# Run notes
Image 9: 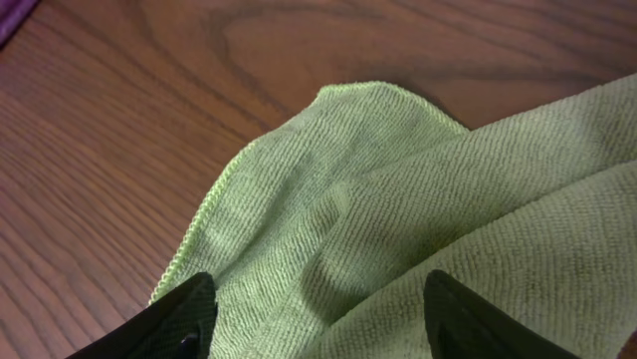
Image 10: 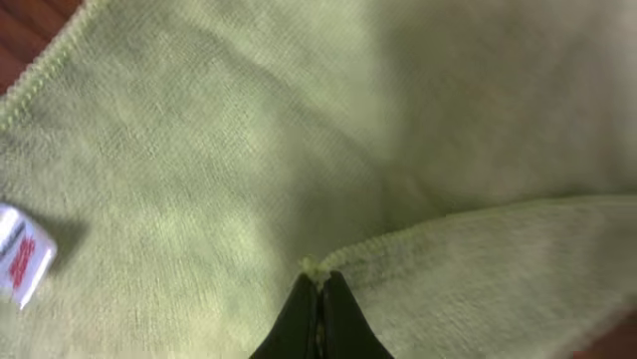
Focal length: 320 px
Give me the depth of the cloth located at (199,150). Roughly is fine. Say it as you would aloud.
twelve centimetres
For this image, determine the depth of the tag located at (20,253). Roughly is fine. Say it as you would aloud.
eleven centimetres
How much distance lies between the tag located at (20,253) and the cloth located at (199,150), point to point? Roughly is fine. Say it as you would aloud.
seven centimetres
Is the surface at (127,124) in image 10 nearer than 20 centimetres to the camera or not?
yes
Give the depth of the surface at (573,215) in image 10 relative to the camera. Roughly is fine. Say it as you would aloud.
fifteen centimetres
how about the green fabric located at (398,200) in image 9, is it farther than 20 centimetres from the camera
no
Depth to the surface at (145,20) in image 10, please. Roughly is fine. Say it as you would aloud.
eleven centimetres
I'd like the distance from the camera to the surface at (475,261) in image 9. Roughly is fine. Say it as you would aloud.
eleven centimetres
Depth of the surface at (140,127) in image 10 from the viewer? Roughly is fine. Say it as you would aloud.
twelve centimetres
